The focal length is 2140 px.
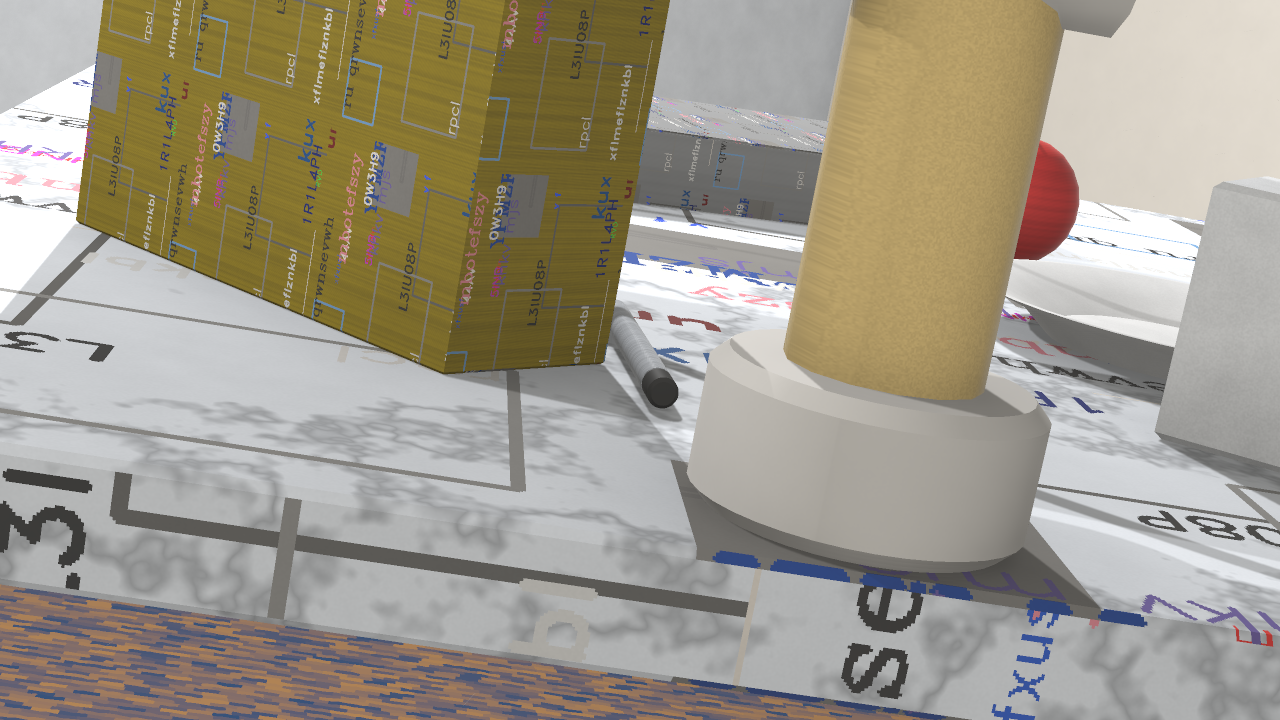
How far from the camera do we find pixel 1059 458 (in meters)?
0.584

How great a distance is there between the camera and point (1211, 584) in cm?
48.8

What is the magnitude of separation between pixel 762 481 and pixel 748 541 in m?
0.013

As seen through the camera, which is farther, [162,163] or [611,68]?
[162,163]

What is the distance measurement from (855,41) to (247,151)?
210mm

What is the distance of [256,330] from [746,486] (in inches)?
6.47

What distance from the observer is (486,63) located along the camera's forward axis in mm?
534

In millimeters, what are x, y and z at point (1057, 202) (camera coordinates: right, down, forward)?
(176, -66, 901)

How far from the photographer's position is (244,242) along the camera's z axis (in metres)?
0.600

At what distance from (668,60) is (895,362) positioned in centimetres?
389.2

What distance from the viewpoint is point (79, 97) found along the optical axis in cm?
91.5

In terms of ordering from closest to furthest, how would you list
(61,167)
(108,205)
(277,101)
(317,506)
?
1. (317,506)
2. (277,101)
3. (108,205)
4. (61,167)

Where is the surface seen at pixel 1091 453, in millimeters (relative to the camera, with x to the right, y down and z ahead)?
(126, 26, 597)

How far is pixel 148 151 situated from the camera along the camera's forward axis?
24.73 inches

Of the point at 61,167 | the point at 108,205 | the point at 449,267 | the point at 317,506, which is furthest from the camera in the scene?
the point at 61,167

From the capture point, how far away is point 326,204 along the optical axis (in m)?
0.576

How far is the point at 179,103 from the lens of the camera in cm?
61.7

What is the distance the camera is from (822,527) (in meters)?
0.449

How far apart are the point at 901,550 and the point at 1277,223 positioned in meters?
0.218

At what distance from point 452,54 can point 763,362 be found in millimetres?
132

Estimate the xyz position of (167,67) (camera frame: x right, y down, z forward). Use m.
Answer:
(-0.137, -0.085, 0.620)

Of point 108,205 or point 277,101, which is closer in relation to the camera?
point 277,101
